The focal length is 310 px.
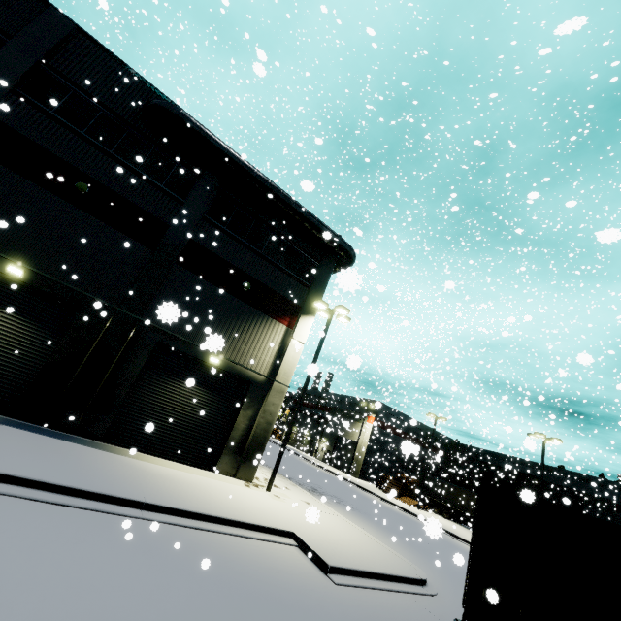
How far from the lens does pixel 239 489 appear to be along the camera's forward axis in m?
13.1

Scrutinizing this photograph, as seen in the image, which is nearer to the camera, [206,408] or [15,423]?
[15,423]

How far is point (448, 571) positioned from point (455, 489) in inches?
1146

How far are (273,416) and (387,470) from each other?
37.2 meters

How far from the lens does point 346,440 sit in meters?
48.2

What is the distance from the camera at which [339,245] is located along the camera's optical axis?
18.6m

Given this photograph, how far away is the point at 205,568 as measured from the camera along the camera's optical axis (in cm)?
562

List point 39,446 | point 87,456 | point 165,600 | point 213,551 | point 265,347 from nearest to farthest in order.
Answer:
point 165,600 → point 213,551 → point 39,446 → point 87,456 → point 265,347

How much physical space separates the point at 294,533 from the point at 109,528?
589 cm

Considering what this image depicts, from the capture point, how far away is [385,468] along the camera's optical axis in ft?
150

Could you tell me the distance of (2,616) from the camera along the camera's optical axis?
12.7ft

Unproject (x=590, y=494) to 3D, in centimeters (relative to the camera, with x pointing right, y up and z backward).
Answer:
(3637, -2389, -4034)

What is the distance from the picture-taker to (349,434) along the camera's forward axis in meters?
47.8

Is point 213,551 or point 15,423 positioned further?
point 15,423

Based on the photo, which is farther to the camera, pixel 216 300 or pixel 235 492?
pixel 216 300

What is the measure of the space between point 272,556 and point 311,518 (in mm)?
7930

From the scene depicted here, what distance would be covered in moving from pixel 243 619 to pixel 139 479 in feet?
19.1

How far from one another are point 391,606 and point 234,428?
9.30m

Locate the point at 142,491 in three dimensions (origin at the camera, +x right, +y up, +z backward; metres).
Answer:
(-4.78, -5.14, -8.81)

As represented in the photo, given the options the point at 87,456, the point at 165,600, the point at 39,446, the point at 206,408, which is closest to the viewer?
the point at 165,600

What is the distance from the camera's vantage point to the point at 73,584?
4.82 m

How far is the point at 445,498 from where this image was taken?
3900 centimetres

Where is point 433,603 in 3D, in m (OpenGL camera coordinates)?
(3.86, -9.19, -9.76)
